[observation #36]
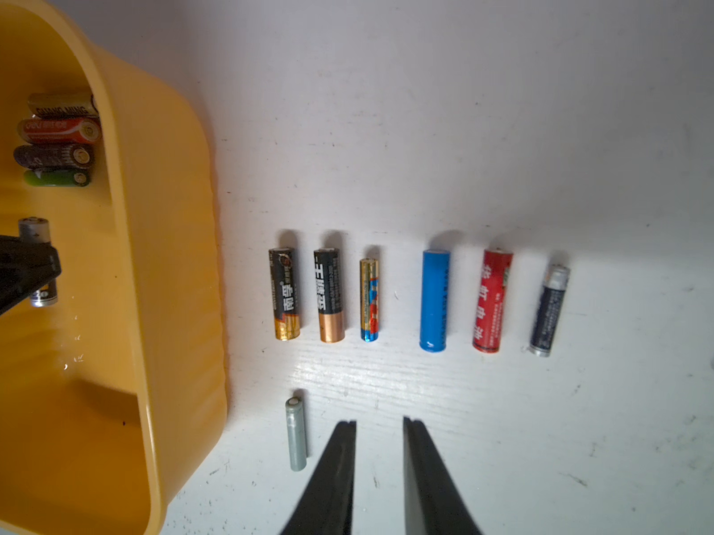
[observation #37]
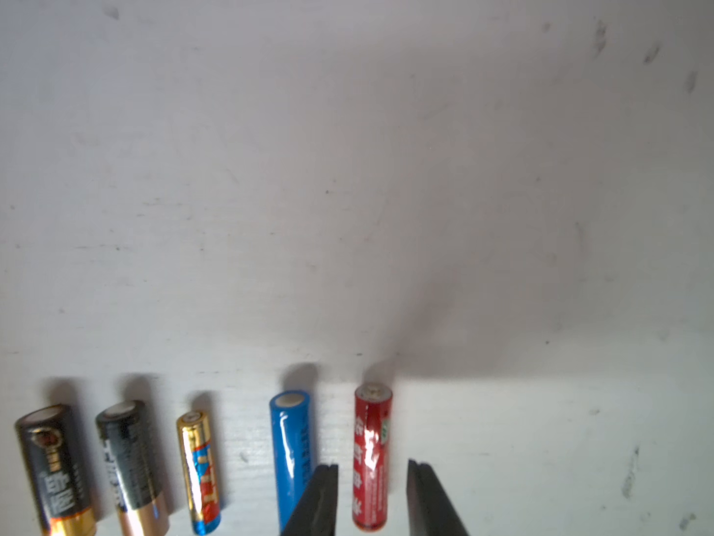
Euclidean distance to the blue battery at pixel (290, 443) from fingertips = 30 millimetres
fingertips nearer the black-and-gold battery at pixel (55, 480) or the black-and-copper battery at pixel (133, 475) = the black-and-copper battery
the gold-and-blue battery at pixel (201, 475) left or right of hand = left
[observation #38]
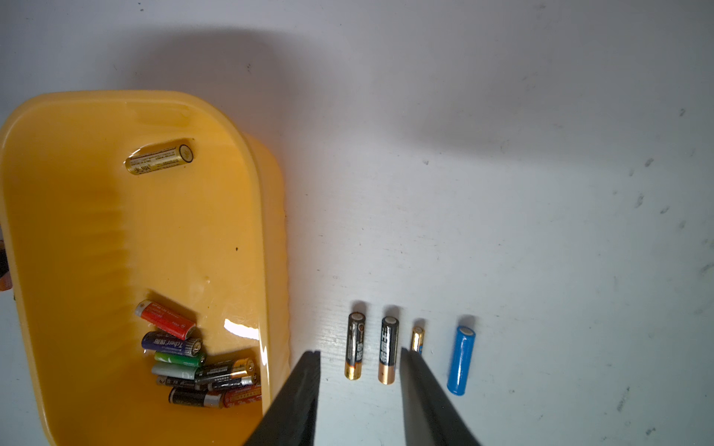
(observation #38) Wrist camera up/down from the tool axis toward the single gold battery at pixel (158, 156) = up
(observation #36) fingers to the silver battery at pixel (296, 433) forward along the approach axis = 59 millimetres
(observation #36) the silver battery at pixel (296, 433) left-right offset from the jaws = left by 49 millimetres
